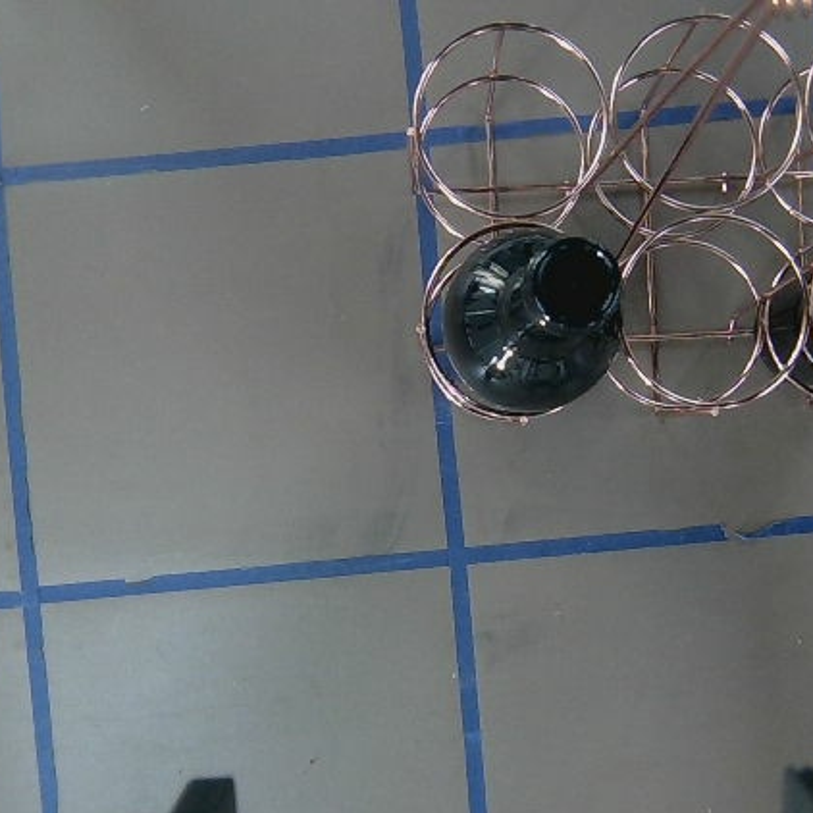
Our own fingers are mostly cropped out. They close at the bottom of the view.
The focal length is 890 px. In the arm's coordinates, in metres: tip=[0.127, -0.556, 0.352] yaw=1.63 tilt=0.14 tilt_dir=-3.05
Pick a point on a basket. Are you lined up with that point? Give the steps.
Basket: at (665, 191)
Spot straight below the gripper: (464, 590)
Offset right in the picture ≈ 0.118 m
Offset up in the picture ≈ 0.225 m
Picture right, in the arm's axes = (cos(yaw), sin(yaw)) = (cos(1.63), sin(1.63)) = (-0.059, 0.998)
Picture up, in the arm's axes = (-sin(yaw), cos(yaw)) = (-0.998, -0.059)
Move = offset right * picture right + offset up * picture up = 0.118 * (-0.059, 0.998) + 0.225 * (-0.998, -0.059) = (-0.232, 0.104) m
Target = tip + move = (0.127, -0.556) + (-0.232, 0.104) = (-0.105, -0.452) m
Length of the move = sqrt((-0.232)^2 + 0.104^2) = 0.254 m
Lined up (within 0.02 m)? 0.254 >= 0.02, so no
